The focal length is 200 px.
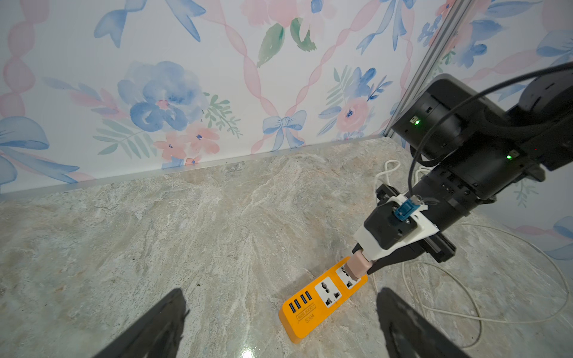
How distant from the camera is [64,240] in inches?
13.12

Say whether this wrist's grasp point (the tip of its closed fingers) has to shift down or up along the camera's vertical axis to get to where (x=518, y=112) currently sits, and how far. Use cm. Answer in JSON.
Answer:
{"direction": "up", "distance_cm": 11.6}

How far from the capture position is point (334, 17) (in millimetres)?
464

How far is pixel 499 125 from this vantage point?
0.189 m

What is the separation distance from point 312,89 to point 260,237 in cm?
39.9

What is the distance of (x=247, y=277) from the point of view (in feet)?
1.135

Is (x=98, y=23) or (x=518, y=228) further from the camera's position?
(x=518, y=228)

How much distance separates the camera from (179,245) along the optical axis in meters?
0.362

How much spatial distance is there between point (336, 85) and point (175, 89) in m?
0.427

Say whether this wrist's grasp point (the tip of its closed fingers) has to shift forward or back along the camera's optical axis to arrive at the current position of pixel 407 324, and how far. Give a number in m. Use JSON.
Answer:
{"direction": "back", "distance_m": 0.023}

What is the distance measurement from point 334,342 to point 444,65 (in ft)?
2.684

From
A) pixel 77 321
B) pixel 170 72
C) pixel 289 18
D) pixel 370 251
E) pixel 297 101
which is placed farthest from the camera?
pixel 297 101

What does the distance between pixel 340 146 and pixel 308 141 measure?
4.47 inches

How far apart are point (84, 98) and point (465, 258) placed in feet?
2.726

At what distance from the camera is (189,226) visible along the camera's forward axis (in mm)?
391

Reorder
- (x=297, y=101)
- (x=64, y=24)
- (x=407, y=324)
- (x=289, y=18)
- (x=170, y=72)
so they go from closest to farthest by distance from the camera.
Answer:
1. (x=407, y=324)
2. (x=64, y=24)
3. (x=170, y=72)
4. (x=289, y=18)
5. (x=297, y=101)

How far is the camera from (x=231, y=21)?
381 millimetres

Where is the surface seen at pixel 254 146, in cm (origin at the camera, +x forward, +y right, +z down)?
(58.8, -8.3, -9.8)

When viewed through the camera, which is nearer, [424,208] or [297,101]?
[424,208]

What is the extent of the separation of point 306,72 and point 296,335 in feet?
1.725

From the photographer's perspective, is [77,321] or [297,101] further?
[297,101]

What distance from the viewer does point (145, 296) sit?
0.301 m

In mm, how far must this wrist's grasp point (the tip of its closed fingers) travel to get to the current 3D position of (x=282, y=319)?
253

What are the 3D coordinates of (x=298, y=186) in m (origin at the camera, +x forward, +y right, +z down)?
(0.521, 0.043, 0.011)

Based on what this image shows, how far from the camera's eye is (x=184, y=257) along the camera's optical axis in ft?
1.146

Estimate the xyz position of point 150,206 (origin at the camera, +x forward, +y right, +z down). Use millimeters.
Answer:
(405, -266, 45)

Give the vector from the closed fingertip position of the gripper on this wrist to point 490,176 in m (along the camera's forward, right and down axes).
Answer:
(0.109, 0.212, -0.057)
